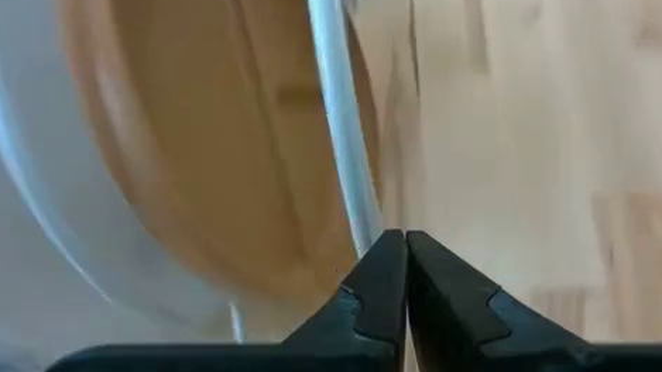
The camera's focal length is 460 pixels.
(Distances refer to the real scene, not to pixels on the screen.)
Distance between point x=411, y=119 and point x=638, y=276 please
approx. 14.4 cm
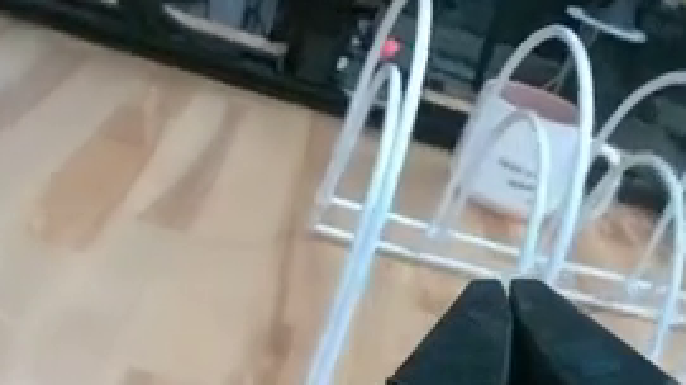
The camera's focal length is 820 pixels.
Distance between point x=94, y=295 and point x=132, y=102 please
approx. 26.8 cm
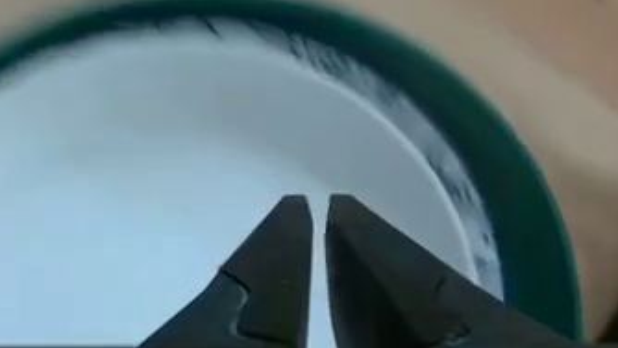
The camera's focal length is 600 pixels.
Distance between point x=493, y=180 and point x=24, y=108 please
approx. 17.3 cm
